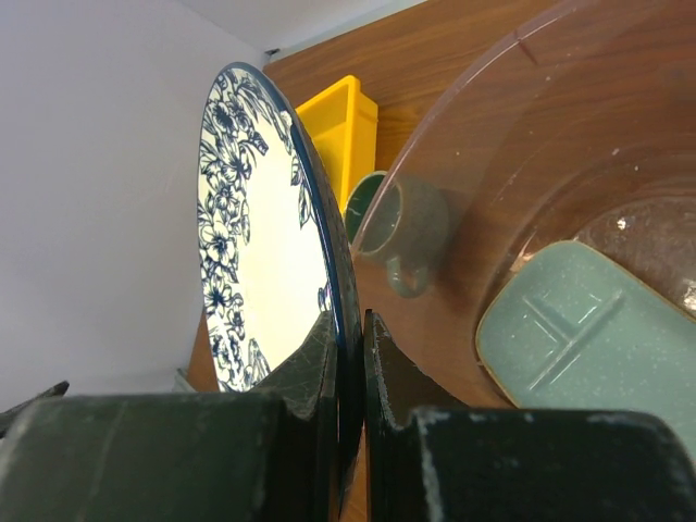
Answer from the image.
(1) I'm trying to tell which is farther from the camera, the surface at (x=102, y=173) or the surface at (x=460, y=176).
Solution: surface at (x=102, y=173)
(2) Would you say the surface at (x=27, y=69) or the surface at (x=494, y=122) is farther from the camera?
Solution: surface at (x=27, y=69)
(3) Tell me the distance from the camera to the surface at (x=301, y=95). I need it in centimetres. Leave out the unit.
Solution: 77.1
